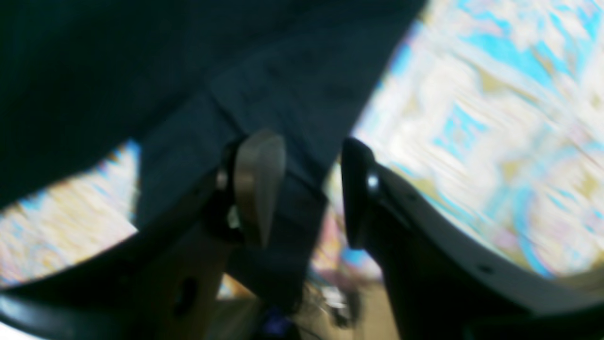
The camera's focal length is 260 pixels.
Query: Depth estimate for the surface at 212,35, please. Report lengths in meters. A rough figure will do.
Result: 0.22 m
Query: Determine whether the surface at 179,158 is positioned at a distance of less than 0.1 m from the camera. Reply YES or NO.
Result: NO
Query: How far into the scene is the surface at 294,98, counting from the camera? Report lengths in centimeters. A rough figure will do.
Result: 20 cm
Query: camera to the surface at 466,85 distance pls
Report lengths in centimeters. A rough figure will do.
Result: 16 cm
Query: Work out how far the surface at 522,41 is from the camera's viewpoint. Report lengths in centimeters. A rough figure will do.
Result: 15 cm
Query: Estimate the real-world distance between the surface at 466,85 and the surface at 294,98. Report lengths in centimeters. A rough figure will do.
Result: 11 cm
